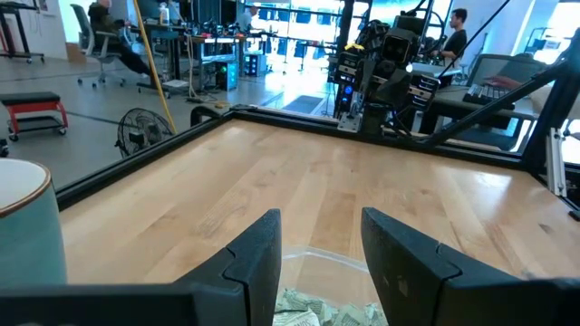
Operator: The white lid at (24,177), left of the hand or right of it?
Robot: left
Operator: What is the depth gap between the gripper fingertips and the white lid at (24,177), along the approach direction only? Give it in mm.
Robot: 95
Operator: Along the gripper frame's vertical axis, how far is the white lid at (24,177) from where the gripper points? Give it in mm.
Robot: 23 down
